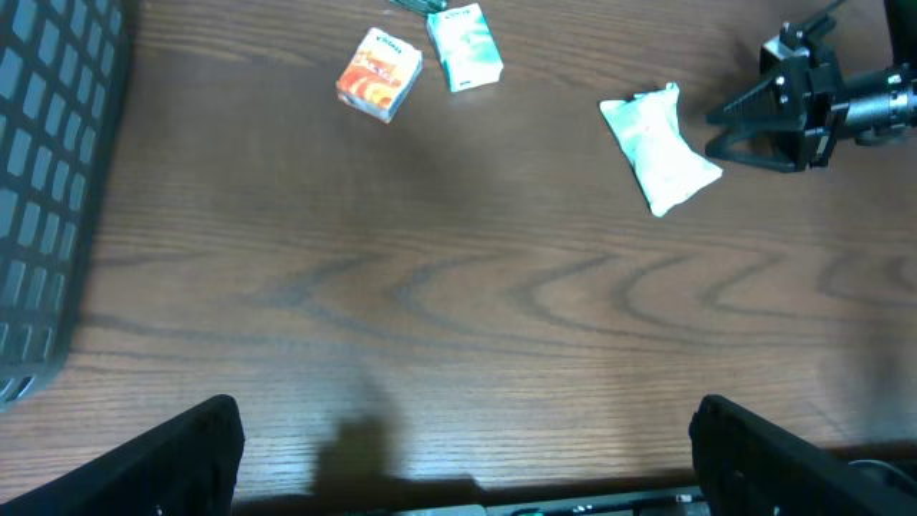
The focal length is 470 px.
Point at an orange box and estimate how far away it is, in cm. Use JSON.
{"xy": [377, 79], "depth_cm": 41.4}
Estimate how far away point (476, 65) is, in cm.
43.6
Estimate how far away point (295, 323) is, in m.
0.387
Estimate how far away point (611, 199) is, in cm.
46.4
